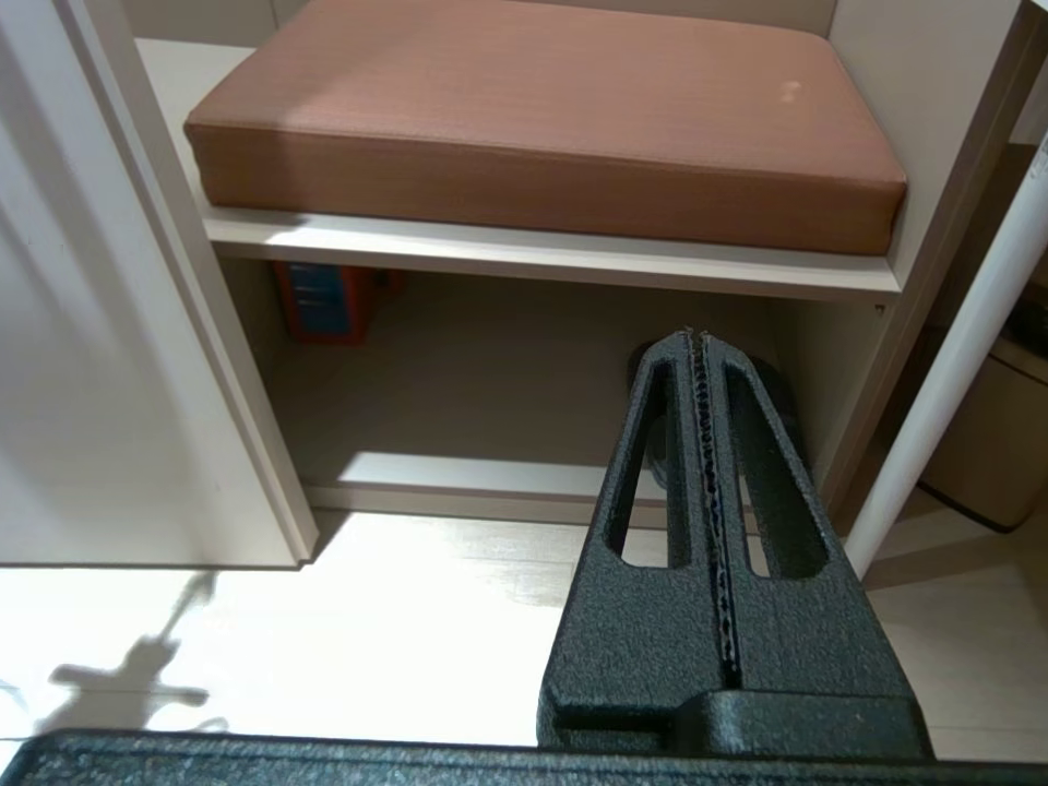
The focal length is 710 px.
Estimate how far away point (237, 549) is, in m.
0.838
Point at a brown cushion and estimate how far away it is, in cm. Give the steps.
Position in the image: (532, 116)
Edge pixels: (213, 91), (885, 142)
Span in pixels = √((885 - 213)² + (142 - 91)²) = 674 px
True span ≈ 65.5 cm
Depth = focal length × true span / span in pixels = 710 × 65.5 / 674 = 69.0 cm
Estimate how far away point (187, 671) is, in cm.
78.3
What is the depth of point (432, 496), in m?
0.936
